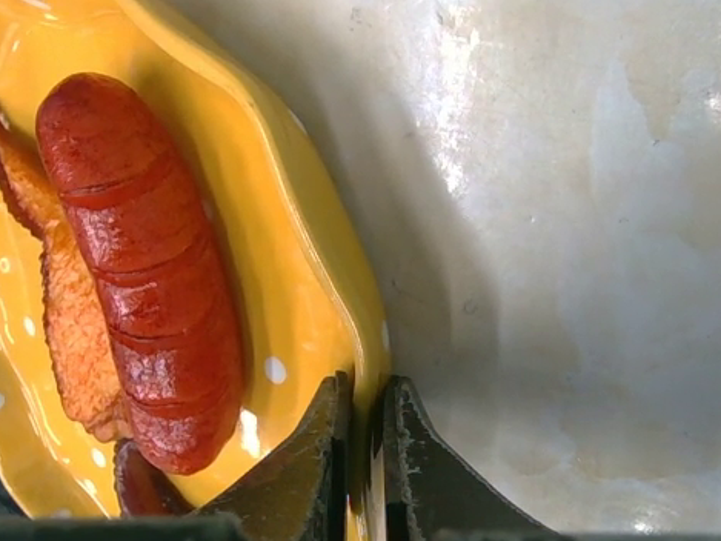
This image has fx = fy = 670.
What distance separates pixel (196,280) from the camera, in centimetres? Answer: 14.6 centimetres
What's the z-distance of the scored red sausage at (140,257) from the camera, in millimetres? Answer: 143 millimetres
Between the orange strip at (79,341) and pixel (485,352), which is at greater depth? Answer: the orange strip at (79,341)
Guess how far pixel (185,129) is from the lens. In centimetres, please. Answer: 15.6 centimetres
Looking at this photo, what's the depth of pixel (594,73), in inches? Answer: 4.2 inches
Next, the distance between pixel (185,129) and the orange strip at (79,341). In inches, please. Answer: 2.5 inches
